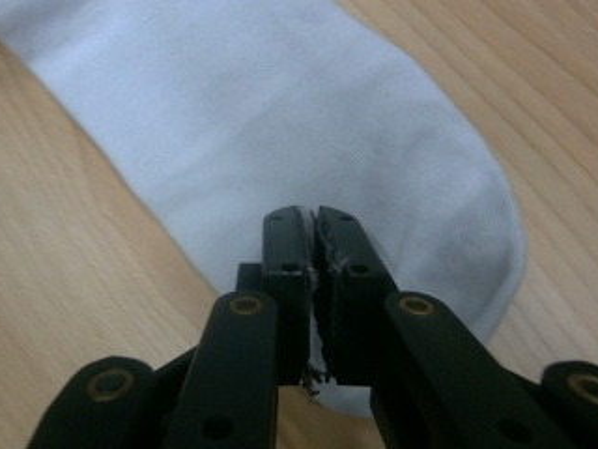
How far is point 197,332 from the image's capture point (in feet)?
0.355

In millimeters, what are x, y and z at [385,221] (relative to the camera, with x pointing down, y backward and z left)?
(-1, -100, -21)

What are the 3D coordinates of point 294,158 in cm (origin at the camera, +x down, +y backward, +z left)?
(-1.9, -11.4, 0.2)

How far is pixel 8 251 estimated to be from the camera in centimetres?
10.7

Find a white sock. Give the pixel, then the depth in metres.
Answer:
(292,122), 0.120 metres

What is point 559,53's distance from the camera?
0.130 metres

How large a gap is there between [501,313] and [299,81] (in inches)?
3.43

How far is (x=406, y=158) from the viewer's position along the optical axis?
0.120 m

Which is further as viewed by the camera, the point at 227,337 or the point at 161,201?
the point at 161,201

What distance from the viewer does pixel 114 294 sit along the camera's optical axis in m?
0.108

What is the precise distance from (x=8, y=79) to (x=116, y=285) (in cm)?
7.1

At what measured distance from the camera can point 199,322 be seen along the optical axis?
4.28 inches

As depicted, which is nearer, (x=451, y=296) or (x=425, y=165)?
(x=451, y=296)

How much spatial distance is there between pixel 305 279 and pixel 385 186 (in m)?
0.039

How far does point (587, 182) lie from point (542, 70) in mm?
36

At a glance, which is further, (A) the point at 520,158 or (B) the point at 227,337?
(A) the point at 520,158

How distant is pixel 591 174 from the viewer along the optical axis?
12.5cm

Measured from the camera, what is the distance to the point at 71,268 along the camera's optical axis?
0.354 feet
